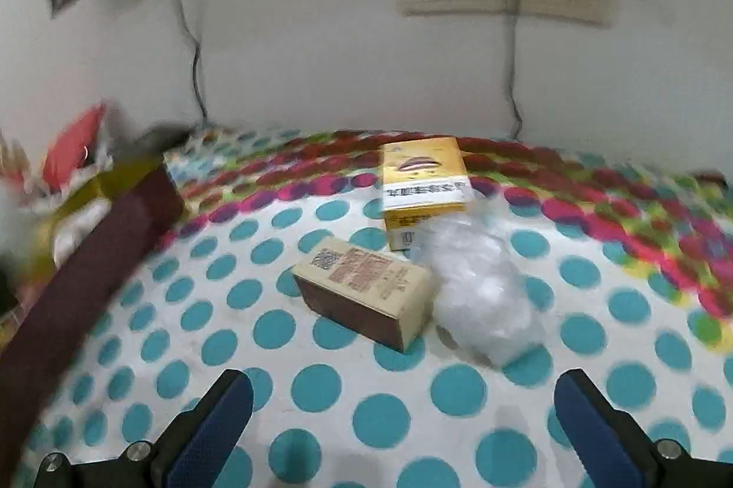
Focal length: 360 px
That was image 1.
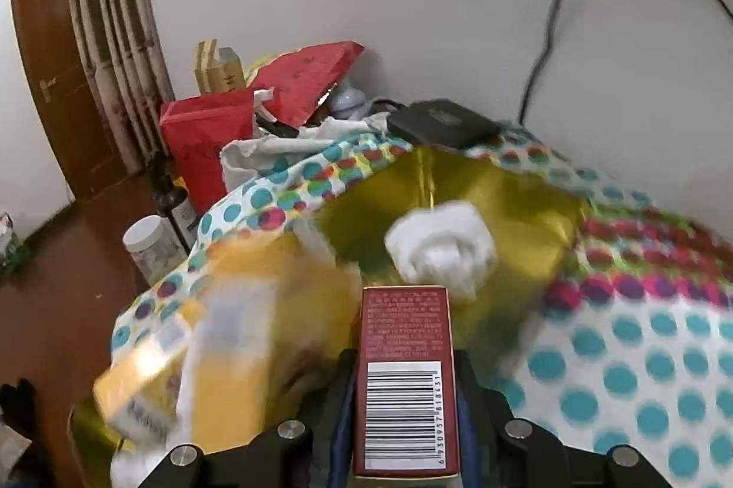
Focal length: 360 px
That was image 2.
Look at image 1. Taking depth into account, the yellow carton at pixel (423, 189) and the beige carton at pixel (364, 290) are 76 millimetres apart.
